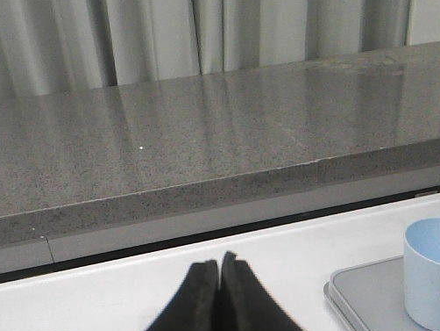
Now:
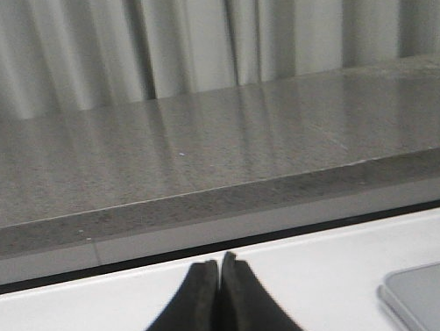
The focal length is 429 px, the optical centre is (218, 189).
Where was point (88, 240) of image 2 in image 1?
[41, 238]
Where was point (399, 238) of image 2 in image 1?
[349, 235]
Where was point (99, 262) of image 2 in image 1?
[52, 259]
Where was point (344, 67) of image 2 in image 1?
[307, 59]
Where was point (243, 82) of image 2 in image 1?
[206, 72]
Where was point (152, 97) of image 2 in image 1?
[113, 84]
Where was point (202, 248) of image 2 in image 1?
[157, 245]
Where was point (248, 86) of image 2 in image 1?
[211, 76]
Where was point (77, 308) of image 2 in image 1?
[30, 307]
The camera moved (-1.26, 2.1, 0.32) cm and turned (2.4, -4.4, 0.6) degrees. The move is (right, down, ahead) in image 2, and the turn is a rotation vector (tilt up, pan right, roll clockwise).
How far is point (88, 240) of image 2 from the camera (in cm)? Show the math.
Match in image 1: (41, 238)
Lens distortion: small
Without the rotation = (41, 238) rotated by (-2.4, 4.4, -0.6) degrees = (78, 256)
Parallax in y = 256 - 240 = 16 px
Pixels from centre = 256 - 189 = 67 px
Depth = (focal length * move down - pixels from centre * move ahead) / parallax = (429 * 2.1 - 67 * 0.32) / 16 = (900.9 - 21.44) / 16 = 879.46 / 16 = 55.0 cm
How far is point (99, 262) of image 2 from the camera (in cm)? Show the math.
Match in image 1: (52, 259)
Lens distortion: small
Without the rotation = (52, 259) rotated by (-2.4, 4.4, -0.6) degrees = (89, 277)
Parallax in y = 277 - 262 = 15 px
Pixels from centre = 277 - 189 = 88 px
Depth = (focal length * move down - pixels from centre * move ahead) / parallax = (429 * 2.1 - 88 * 0.32) / 15 = (900.9 - 28.16) / 15 = 872.74 / 15 = 58.2 cm
